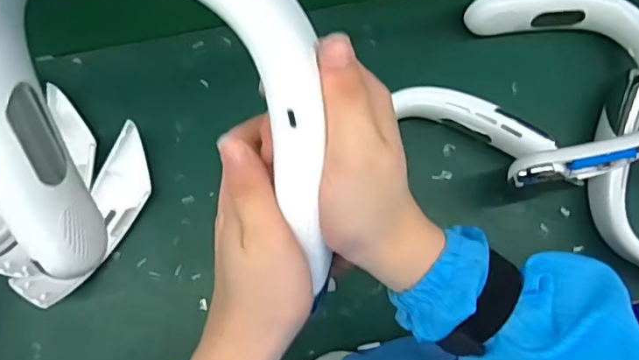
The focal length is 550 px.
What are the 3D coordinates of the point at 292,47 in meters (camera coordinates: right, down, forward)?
(-0.010, -0.057, 0.247)

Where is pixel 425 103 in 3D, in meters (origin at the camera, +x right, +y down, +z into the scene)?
(0.110, -0.077, 0.561)

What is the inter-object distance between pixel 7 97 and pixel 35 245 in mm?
89

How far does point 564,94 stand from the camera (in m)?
0.603

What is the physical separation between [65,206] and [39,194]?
18 mm

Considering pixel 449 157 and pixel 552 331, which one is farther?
pixel 449 157

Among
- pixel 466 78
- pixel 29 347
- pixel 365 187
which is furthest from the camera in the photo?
pixel 466 78

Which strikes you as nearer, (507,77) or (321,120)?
(321,120)

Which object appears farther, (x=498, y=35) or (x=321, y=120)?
(x=498, y=35)

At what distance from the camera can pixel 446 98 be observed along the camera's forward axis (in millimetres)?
555

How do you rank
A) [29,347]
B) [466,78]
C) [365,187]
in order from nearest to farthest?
[365,187], [29,347], [466,78]

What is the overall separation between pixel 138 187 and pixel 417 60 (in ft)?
1.061

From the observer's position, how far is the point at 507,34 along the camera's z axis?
0.597 meters

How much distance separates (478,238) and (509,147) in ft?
0.939

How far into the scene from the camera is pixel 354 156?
0.244m

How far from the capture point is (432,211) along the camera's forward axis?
59.6cm

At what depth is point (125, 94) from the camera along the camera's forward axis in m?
0.602

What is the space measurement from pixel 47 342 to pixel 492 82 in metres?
0.531

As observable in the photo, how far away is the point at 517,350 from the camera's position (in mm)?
261

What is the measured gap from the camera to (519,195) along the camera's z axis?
1.920 feet

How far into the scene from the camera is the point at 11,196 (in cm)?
32.0

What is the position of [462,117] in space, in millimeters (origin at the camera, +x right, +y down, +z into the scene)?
(147, -63, 556)

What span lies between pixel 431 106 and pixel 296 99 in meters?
0.338
